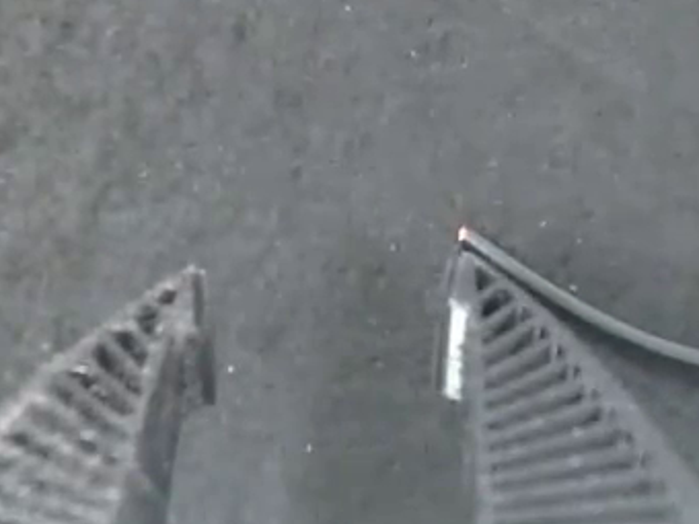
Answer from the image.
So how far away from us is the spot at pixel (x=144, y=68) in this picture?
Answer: roughly 6.4 inches
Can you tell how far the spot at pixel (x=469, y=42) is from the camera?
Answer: roughly 6.6 inches
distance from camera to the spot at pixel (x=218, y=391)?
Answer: roughly 6.1 inches
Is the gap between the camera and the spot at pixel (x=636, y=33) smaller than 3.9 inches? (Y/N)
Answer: N
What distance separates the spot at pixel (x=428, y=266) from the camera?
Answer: roughly 6.3 inches
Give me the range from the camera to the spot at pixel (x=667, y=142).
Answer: roughly 6.6 inches
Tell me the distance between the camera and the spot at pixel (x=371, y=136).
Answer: roughly 6.4 inches
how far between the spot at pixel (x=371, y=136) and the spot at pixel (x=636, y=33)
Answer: roughly 2.0 inches
